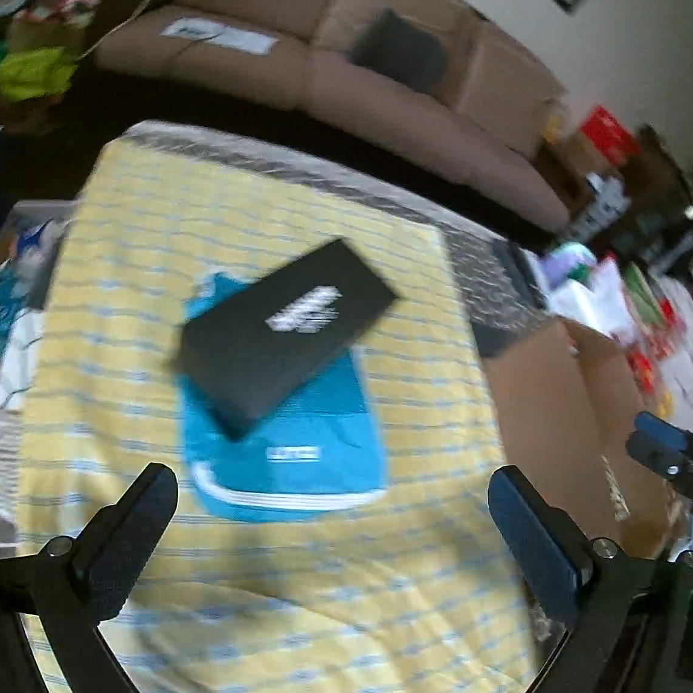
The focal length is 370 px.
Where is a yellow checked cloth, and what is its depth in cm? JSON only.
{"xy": [376, 626], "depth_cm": 22.1}
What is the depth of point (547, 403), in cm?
39.3
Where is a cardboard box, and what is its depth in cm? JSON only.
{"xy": [568, 400], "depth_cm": 36.5}
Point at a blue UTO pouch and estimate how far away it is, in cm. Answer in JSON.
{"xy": [312, 457], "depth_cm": 31.1}
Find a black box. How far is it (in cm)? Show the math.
Position in the image: (269, 338)
Edges: (249, 286), (318, 372)
Size in pixels = √((318 - 249)² + (372 - 286)²) = 110 px
True size ≈ 8.4 cm
Depth = focal length · true size / size in pixels = 370 · 8.4 / 110 = 28.3 cm
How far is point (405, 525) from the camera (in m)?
0.33
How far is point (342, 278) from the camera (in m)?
0.32
